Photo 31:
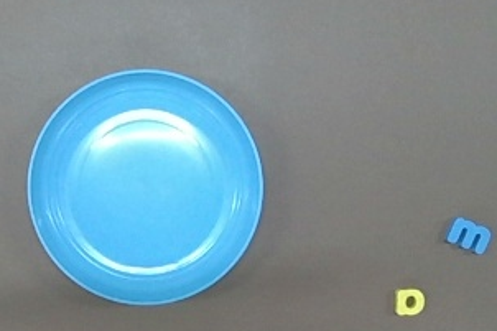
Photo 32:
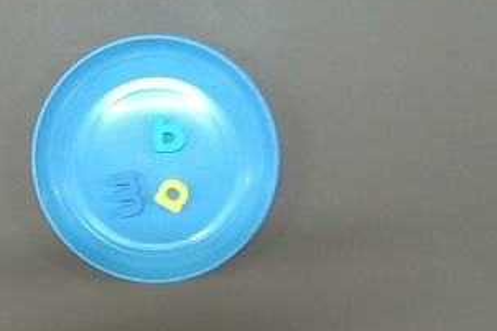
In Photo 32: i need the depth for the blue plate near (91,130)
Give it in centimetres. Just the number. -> 52.1
